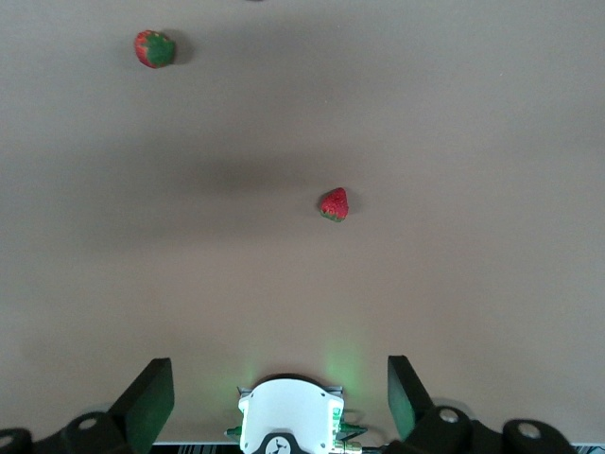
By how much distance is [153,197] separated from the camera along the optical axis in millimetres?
438

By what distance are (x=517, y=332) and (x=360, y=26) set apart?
0.482 metres

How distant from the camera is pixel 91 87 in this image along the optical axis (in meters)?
0.365

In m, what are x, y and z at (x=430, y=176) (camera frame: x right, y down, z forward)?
(0.139, -0.058, 0.405)

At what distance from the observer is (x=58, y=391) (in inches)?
27.80

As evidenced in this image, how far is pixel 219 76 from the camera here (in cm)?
35.3

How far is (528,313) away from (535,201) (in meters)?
0.193

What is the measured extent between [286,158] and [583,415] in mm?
715

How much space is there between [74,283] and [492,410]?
736 mm

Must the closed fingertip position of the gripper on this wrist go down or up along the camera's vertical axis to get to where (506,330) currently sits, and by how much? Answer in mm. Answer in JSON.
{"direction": "down", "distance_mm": 93}

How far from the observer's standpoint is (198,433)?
0.786 meters

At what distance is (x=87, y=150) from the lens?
1.332 ft

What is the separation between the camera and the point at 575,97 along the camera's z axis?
1.142 ft

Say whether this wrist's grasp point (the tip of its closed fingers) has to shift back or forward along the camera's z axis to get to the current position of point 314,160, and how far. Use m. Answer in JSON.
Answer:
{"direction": "forward", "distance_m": 0.237}

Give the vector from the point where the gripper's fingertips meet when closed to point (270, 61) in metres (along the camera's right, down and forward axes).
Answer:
(-0.021, -0.217, 0.179)

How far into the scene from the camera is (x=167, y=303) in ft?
1.788

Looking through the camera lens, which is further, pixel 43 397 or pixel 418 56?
pixel 43 397

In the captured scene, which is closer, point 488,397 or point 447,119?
point 447,119

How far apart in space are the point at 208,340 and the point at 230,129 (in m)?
0.360

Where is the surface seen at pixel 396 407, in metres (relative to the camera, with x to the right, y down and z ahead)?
(0.034, 0.066, 0.135)

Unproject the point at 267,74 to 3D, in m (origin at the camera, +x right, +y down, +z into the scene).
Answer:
(-0.035, -0.148, 0.350)

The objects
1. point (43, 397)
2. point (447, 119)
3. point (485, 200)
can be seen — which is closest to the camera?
point (447, 119)

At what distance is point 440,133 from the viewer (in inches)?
14.82

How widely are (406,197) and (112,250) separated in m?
0.388

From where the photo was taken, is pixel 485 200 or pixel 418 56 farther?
pixel 485 200

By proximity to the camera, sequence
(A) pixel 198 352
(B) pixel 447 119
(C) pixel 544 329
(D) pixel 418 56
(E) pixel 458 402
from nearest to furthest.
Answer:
(D) pixel 418 56
(B) pixel 447 119
(C) pixel 544 329
(A) pixel 198 352
(E) pixel 458 402

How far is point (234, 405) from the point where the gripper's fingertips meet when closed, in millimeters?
623
